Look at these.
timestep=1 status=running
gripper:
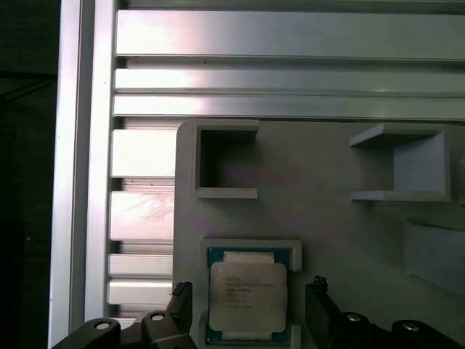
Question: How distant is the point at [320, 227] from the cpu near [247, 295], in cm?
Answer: 6.0 centimetres

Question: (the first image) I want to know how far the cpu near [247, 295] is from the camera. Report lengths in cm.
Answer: 15.8 centimetres

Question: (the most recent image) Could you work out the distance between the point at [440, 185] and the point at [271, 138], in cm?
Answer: 9.2 centimetres

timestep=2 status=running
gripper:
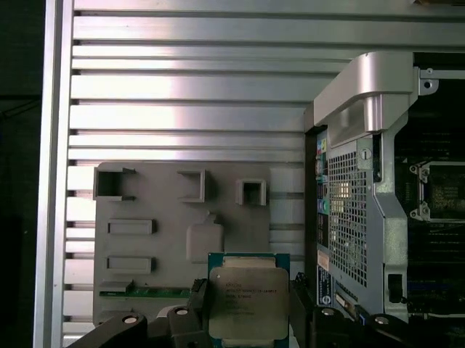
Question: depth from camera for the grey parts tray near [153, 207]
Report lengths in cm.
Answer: 36.1 centimetres

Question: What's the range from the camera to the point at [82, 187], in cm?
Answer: 36.9 centimetres

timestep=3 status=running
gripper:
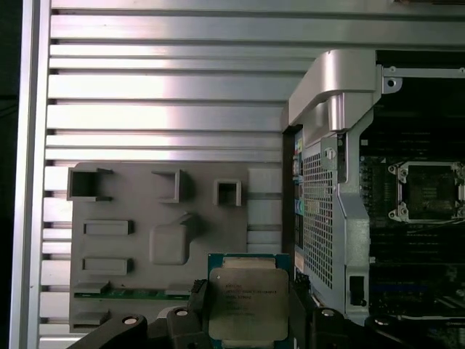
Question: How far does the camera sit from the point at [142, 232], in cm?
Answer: 35.7 centimetres

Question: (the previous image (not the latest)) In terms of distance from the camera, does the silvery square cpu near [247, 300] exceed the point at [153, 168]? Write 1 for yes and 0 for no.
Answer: 0

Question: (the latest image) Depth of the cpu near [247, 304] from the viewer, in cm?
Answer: 15.3 centimetres

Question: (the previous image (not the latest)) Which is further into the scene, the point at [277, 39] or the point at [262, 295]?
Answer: The point at [277, 39]

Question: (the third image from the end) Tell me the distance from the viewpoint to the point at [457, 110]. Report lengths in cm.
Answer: 18.5 centimetres

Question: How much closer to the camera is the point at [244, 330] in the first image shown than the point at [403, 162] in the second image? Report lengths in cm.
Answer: 19.3 centimetres

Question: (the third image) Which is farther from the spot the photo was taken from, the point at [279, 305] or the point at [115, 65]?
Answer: The point at [115, 65]

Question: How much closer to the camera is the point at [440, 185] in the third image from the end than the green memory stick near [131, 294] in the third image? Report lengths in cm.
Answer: 20.1 centimetres

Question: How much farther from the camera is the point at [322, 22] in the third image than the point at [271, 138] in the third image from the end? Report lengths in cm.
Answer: 19.6 centimetres

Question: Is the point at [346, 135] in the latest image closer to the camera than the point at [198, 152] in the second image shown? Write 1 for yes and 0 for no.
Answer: 1

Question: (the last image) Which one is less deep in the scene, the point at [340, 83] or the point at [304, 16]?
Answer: The point at [340, 83]

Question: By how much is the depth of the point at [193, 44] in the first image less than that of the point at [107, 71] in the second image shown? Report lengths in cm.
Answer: 18.8 centimetres

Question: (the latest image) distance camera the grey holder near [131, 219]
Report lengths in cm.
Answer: 35.7 centimetres

